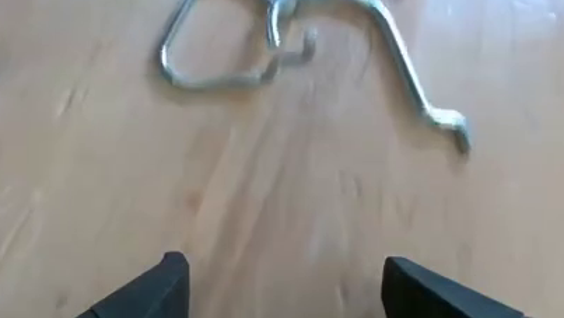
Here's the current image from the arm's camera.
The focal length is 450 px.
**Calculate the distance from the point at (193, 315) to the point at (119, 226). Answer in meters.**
Straight line: 0.030 meters.

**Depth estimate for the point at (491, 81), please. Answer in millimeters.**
Its depth is about 147 millimeters.

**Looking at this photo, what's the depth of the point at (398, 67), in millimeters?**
145 millimeters from the camera.

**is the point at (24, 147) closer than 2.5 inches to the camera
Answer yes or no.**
No.

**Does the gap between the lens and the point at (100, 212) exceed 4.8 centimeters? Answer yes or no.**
Yes.

